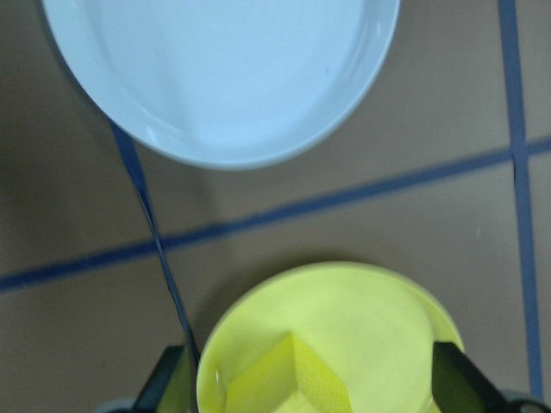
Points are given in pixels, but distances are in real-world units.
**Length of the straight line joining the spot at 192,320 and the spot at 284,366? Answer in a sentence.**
My estimate is 7.1 cm.

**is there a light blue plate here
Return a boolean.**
True

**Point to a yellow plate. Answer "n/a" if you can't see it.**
345,294

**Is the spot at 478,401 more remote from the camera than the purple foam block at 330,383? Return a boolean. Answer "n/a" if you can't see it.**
n/a

